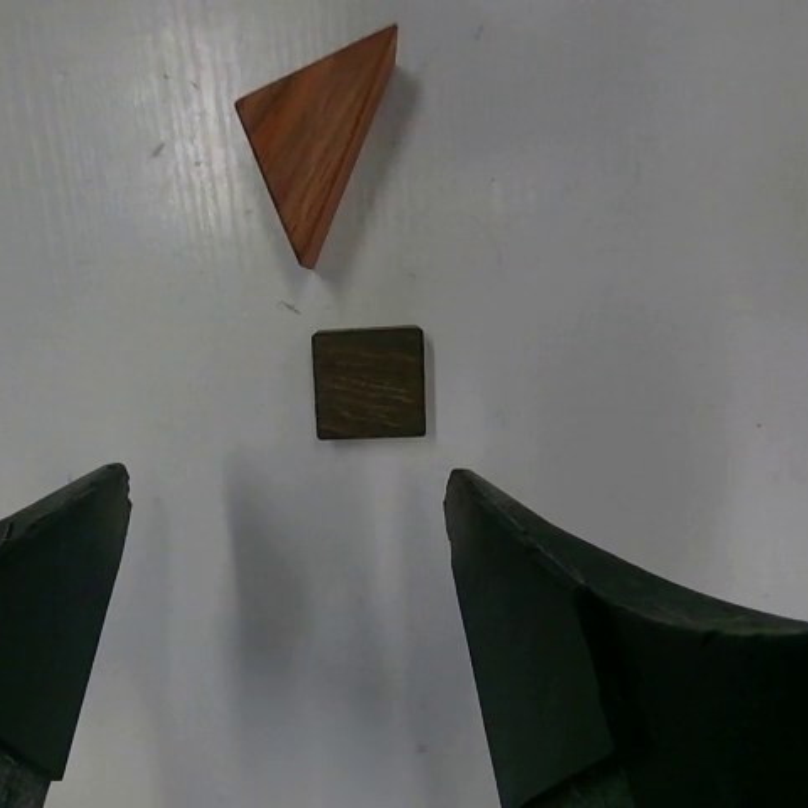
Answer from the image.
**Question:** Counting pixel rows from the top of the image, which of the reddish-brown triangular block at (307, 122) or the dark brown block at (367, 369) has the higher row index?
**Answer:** the dark brown block

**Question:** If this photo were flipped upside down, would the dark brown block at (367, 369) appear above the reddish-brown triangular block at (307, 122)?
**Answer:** yes

